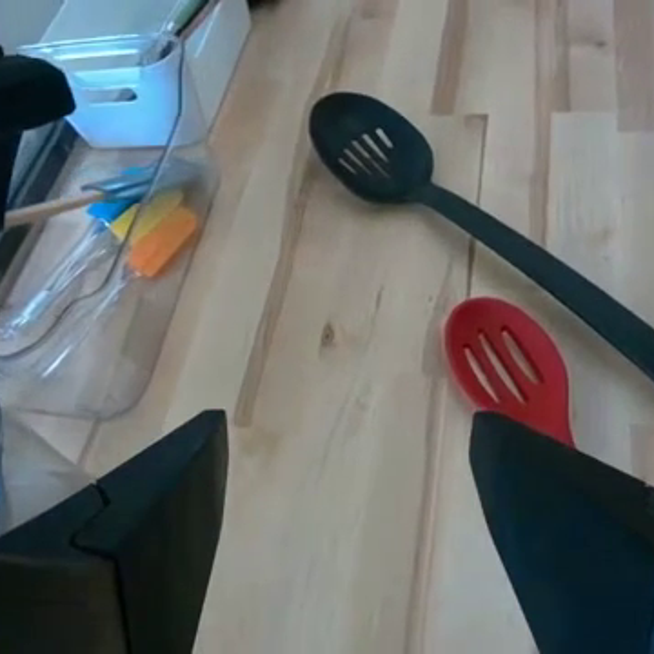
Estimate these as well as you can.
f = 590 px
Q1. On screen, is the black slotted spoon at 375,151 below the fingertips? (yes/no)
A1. No.

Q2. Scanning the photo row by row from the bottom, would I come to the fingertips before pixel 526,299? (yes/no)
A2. Yes.

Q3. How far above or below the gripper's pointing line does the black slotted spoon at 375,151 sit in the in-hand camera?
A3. About 1.3 in up.

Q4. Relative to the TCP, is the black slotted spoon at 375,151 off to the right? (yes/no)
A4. Yes.

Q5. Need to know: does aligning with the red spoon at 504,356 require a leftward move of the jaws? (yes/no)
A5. No.

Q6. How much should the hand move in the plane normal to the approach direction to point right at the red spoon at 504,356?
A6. Shift 4.2 in right and 2.8 in down.

